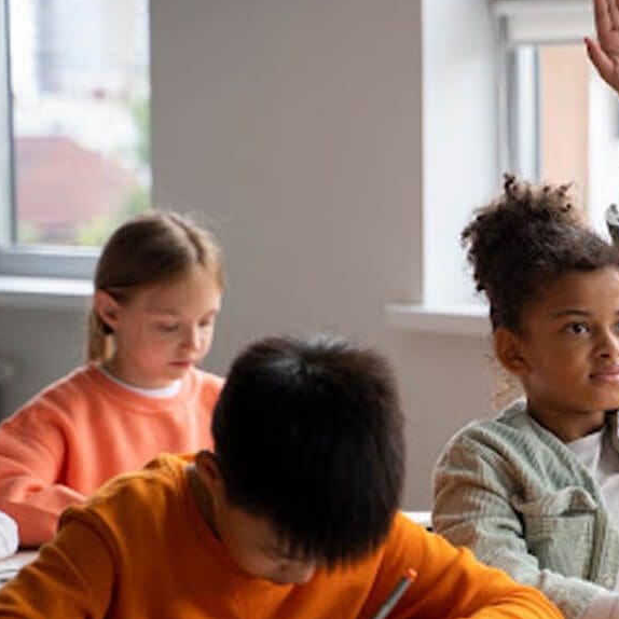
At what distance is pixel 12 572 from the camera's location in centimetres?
387

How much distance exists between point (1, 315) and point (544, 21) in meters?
1.98

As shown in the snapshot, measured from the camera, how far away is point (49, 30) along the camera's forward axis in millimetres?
7599

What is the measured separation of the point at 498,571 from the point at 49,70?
4.78 m

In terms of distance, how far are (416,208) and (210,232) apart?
2.17 ft

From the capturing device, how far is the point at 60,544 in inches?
107

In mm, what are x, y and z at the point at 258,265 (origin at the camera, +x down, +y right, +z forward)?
(-98, -115, 6195)

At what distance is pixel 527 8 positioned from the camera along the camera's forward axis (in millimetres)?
5877

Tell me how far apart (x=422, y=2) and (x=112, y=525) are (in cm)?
316

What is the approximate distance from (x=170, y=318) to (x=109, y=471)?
284 mm

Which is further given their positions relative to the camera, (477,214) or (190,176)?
(190,176)

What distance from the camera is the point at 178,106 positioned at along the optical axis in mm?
6395

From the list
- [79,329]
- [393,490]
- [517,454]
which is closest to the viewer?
[393,490]

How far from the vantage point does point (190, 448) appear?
484cm

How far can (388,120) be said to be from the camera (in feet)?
19.2

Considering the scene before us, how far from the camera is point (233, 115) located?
6.24m

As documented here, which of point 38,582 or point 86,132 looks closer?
point 38,582

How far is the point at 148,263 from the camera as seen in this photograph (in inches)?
188

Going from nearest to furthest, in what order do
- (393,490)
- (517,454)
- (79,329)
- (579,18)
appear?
1. (393,490)
2. (517,454)
3. (579,18)
4. (79,329)

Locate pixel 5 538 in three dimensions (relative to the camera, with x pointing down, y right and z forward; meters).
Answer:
(0.34, -0.45, 4.05)

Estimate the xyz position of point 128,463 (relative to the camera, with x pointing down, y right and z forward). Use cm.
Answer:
(26, -31, 474)

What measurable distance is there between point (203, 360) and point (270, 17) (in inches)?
32.2

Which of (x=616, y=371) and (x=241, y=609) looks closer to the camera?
(x=241, y=609)
